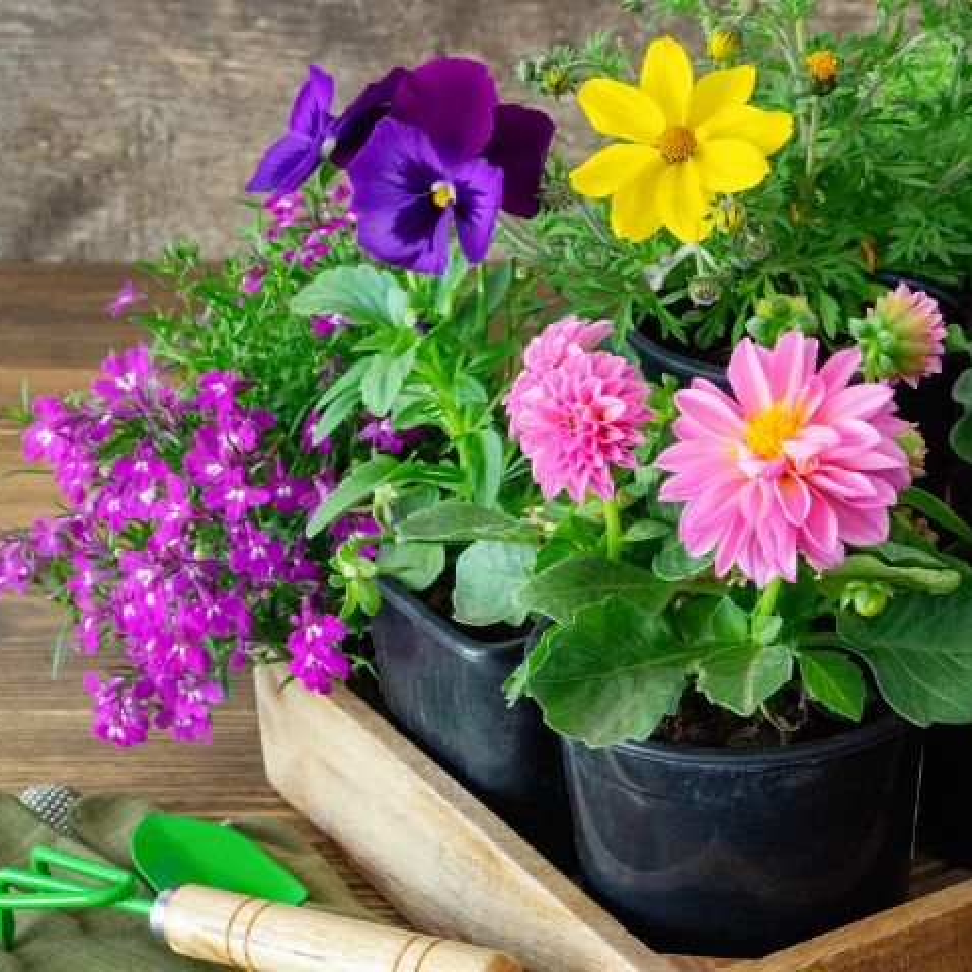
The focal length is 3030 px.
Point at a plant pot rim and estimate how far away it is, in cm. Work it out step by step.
Position in the image: (762, 758)
Edge pixels: (572, 746), (904, 730)
Size in the image = sqrt((904 - 572)^2 + (746 - 730)^2) = 332 px
Actual size ≈ 10.2 cm
Distance = focal length * actual size / size in the image = 3030 * 10.2 / 332 = 93.1 cm
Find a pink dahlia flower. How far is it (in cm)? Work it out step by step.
Position in the image: (784, 460)
Edge pixels: (679, 533), (889, 387)
Size in the image = sqrt((889 - 679)^2 + (533 - 387)^2) = 256 px
Actual size ≈ 7.4 cm
Distance = focal length * actual size / size in the image = 3030 * 7.4 / 256 = 87.6 cm
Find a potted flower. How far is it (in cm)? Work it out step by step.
Position in the image: (430, 410)
Edge pixels: (393, 69), (539, 847)
Size in the image = sqrt((539 - 393)^2 + (847 - 69)^2) = 792 px
Actual size ≈ 26.8 cm
Distance = focal length * actual size / size in the image = 3030 * 26.8 / 792 = 102.5 cm
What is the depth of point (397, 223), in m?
0.967
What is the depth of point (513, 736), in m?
1.028
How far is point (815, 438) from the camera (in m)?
0.856
